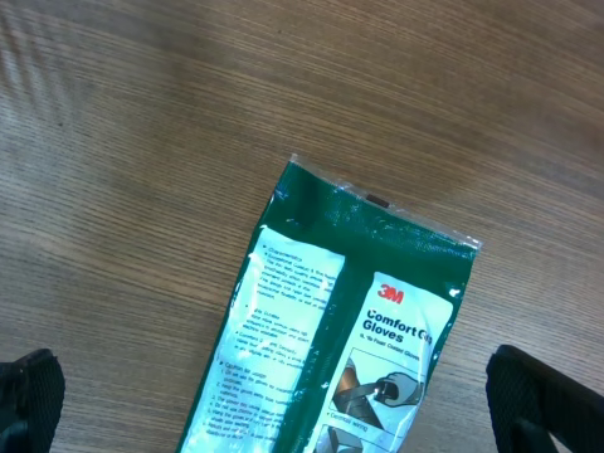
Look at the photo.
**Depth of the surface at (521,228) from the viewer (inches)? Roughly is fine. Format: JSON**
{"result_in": 11}

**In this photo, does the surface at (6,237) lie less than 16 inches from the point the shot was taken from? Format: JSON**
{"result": true}

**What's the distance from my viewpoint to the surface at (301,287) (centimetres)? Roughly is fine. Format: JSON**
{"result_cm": 23}

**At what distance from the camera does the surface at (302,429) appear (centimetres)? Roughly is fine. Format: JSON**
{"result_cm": 23}

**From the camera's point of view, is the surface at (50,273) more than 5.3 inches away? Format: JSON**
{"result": true}

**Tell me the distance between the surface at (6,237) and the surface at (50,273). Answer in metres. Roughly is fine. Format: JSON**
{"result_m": 0.03}

